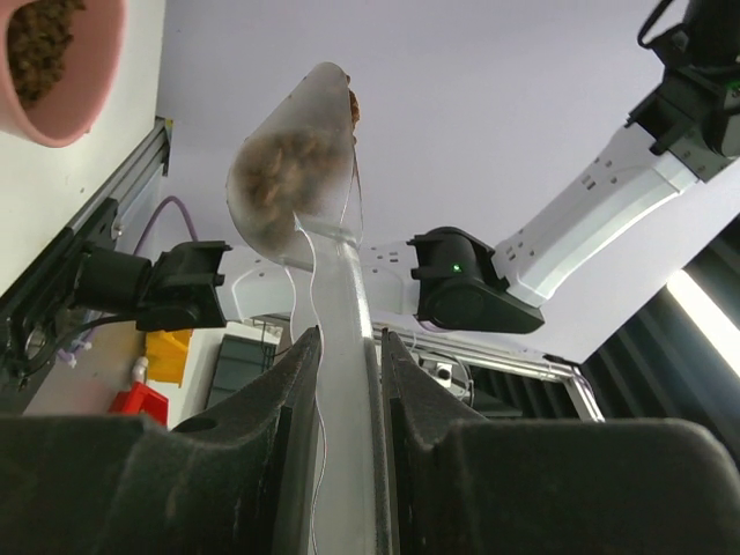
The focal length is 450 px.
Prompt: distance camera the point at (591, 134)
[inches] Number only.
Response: 26.9

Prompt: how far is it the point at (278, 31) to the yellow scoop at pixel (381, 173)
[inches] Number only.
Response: Not in this picture

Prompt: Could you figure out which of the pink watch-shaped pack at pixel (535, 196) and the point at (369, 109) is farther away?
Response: Can't see any pink watch-shaped pack

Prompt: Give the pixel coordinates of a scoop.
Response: (295, 174)

